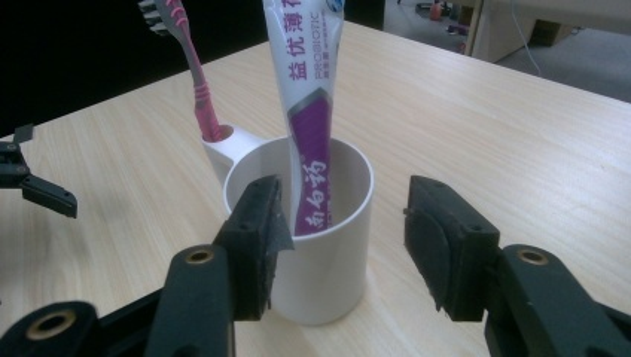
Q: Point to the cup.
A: (323,274)
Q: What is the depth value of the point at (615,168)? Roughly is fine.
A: ~27 cm
